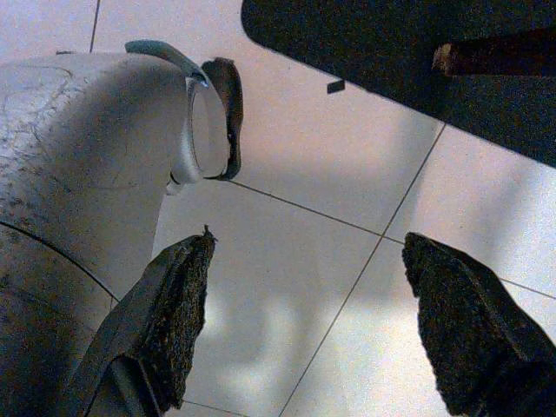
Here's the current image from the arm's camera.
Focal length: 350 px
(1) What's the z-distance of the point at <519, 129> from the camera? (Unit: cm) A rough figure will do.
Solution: Approx. 62 cm
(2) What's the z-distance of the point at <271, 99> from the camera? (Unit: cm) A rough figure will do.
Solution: Approx. 59 cm
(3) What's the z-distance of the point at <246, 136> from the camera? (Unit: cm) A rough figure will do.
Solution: Approx. 61 cm
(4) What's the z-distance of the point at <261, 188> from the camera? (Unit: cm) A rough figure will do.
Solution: Approx. 64 cm
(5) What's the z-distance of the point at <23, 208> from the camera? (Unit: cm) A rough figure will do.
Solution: Approx. 9 cm
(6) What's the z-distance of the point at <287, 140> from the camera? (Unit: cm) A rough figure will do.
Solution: Approx. 61 cm
